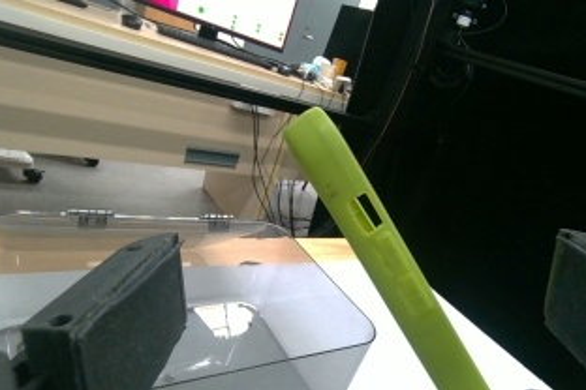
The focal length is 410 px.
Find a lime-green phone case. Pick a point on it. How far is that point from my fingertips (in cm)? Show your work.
Where the fingertips would meet: pixel (358, 251), depth ≈ 11.4 cm
Lime-green phone case: pixel (318, 145), depth ≈ 11.5 cm
Forward = object depth − fingertip depth = 11.5 − 11.4 = 0.1 cm
Right of the fingertips ≈ -1.1 cm
Down from the fingertips ≈ -3.0 cm
Straight-line distance = √(forward² + right² + down²) = √(0.1² + (-1.1)² + (-3.0)²) = 3.2 cm
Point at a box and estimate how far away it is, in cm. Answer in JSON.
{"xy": [252, 383], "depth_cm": 23.5}
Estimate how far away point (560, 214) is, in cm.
121.7
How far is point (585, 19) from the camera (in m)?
1.118
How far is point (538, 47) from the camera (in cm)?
122.6
